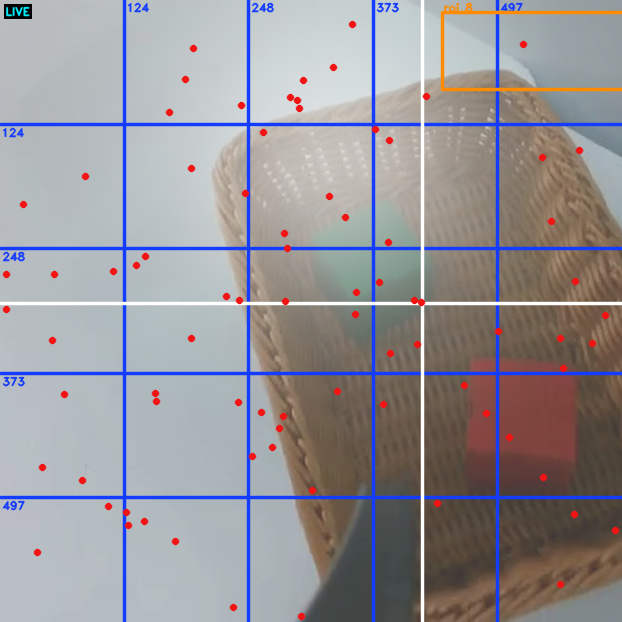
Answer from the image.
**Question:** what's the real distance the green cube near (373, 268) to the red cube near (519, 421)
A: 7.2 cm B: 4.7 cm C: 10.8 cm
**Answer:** C: 10.8 cm

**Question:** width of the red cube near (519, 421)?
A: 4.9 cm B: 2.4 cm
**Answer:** A: 4.9 cm

